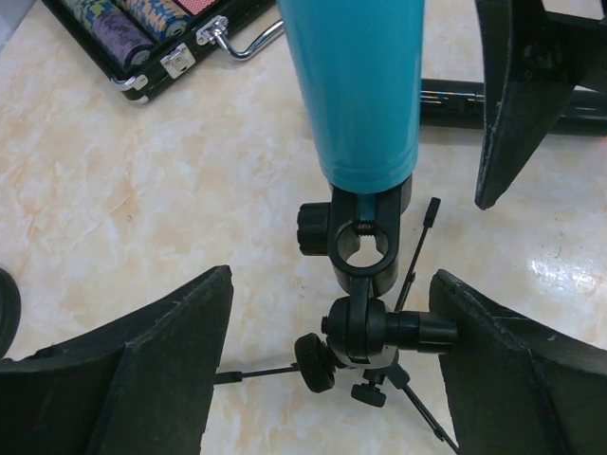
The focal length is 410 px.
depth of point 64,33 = 0.481 m.
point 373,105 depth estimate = 0.096 m.
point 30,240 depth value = 0.387 m.
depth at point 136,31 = 0.394 m.
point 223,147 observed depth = 0.378 m.
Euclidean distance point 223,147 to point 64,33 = 0.271 m.
